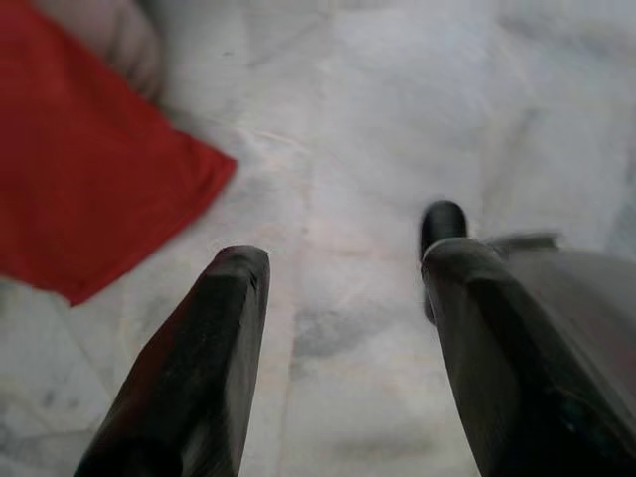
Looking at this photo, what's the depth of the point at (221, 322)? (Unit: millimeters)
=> 65 millimeters
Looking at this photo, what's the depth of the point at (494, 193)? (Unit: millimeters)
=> 619 millimeters
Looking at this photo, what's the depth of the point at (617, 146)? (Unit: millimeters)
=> 567 millimeters
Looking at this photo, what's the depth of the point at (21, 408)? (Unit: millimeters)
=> 848 millimeters
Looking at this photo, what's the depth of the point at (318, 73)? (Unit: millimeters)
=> 650 millimeters
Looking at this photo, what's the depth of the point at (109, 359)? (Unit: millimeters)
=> 794 millimeters
